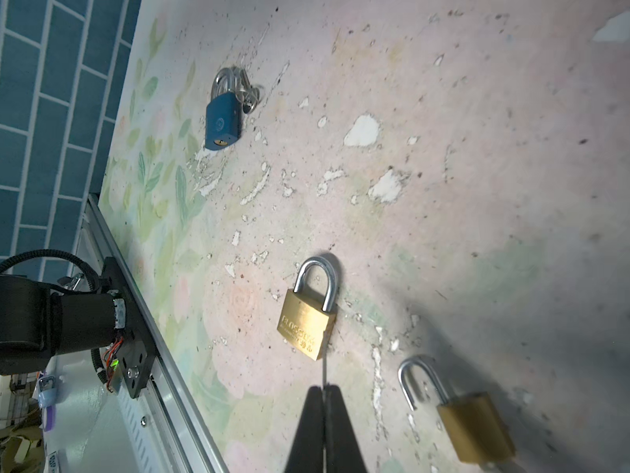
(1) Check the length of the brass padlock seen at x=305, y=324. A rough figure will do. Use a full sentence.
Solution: The actual length of the brass padlock seen at x=305, y=324 is close to 0.05 meters.
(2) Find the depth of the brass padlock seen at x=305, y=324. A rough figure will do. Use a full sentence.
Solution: The depth of the brass padlock seen at x=305, y=324 is 0.16 meters.
